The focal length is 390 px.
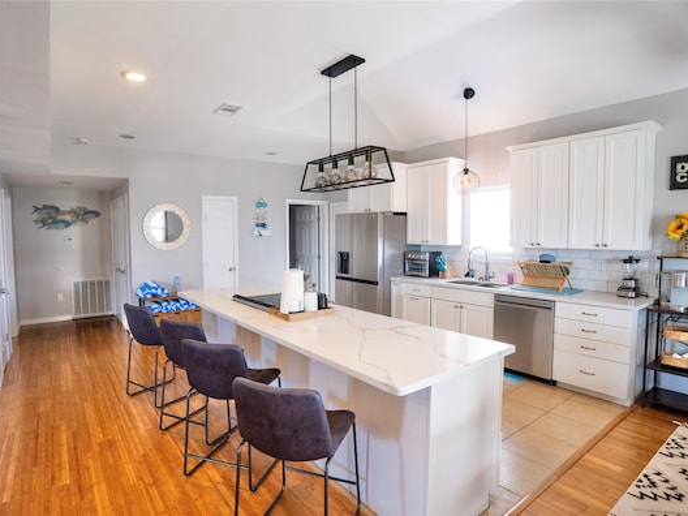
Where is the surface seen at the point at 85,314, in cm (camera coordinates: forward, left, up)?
(662, 452, -99)

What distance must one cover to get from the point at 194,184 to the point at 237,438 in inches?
158

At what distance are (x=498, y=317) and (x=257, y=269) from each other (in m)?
3.78

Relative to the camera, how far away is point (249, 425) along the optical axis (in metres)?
1.64

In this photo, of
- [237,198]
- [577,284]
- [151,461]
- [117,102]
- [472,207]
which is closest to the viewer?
[151,461]

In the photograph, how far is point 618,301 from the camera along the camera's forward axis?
3452mm

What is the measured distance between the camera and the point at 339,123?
5085 millimetres

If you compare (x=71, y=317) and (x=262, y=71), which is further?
(x=71, y=317)

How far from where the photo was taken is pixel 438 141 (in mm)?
5361

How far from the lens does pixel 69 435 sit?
2.75 metres

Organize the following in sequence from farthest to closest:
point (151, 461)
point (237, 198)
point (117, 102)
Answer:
point (237, 198) > point (117, 102) > point (151, 461)

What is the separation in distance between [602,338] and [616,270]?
845 millimetres

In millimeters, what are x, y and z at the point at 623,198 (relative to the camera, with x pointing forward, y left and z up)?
(3603, -2460, 524)

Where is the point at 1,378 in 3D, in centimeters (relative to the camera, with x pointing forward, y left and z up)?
(368, 336, -118)

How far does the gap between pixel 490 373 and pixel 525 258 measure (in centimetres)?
286

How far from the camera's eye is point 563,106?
13.4 feet

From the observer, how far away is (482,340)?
7.28 feet

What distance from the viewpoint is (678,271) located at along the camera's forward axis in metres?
3.51

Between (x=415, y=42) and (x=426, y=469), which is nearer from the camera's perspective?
(x=426, y=469)

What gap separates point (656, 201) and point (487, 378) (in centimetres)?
277

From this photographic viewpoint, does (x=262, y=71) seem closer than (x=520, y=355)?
Yes

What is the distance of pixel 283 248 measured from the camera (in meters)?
6.58

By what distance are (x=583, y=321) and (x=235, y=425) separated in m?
3.07
